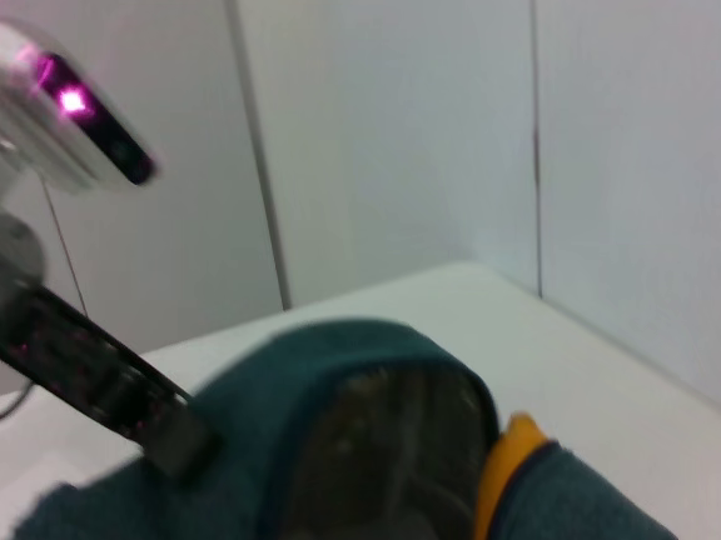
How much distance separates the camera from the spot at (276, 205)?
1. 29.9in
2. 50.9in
2.
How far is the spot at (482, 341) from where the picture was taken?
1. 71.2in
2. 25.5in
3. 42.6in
2.
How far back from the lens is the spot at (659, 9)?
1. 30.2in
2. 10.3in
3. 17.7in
3.
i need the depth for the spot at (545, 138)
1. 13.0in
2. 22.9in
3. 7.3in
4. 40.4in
2.
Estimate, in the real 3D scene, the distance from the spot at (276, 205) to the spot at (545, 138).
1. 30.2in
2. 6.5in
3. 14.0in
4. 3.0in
1.
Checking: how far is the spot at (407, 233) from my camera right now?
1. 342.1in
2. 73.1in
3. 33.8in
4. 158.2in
3.
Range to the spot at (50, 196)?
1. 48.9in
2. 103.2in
1.
